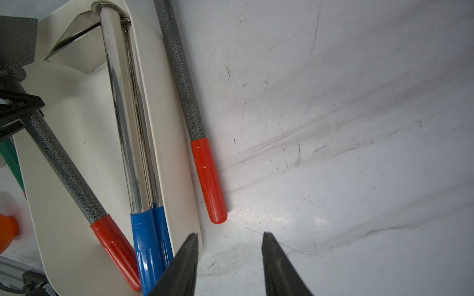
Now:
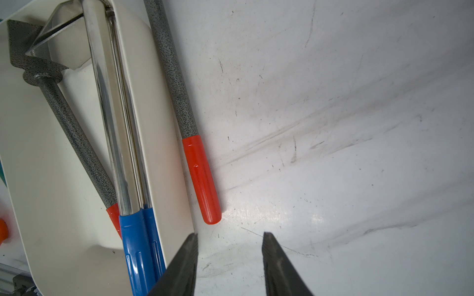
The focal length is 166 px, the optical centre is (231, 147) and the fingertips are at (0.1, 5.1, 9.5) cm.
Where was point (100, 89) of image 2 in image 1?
[115, 93]
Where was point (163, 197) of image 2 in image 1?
[172, 197]
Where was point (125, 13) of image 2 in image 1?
[139, 21]
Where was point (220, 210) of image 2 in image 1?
[226, 210]
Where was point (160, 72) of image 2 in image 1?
[170, 78]
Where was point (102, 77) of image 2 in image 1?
[117, 82]
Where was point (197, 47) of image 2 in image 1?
[205, 54]
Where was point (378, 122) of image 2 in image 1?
[379, 128]
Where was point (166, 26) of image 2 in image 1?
[177, 34]
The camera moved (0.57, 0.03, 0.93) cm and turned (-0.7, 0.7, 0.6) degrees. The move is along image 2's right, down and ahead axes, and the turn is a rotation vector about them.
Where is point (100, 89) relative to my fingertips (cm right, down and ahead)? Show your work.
Match in image 1: (115, 93)
Lens distortion: small
Corrected for the turn = (115, 93) rotated by (0.7, -0.7, -0.6) degrees = (111, 92)
Disparity in x = 111 − 100 = 11 px
Pixels from centre = 111 − 231 = -120 px
Depth = (focal length × move right − pixels from centre × move ahead) / disparity = (166 × 0.57 − (-120) × 0.93) / 11 = (94.62 − (-111.6)) / 11 = 206.22 / 11 = 18.7 cm
Right of the camera ≈ -14.7 cm
Down from the camera ≈ -6.2 cm
From the fingertips = (right, down, depth) − fingertips = (-14.7, -6.2, 18.7) − (0.1, 5.1, 9.5) = (-14.8, -11.3, 9.2) cm
Between the fingers? no
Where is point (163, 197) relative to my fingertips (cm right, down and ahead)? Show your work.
Match in image 1: (172, 197)
Lens distortion: small
Corrected for the turn = (172, 197) rotated by (0.7, -0.7, -0.6) degrees = (170, 196)
Disparity in x = 170 − 163 = 7 px, too small to triangulate
Estimated depth ≈ 18.1 cm
Right of the camera ≈ -7.4 cm
Down from the camera ≈ 5.1 cm
From the fingertips = (right, down, depth) − fingertips = (-7.4, 5.1, 18.1) − (0.1, 5.1, 9.5) = (-7.5, 0.0, 8.6) cm
Between the fingers? no
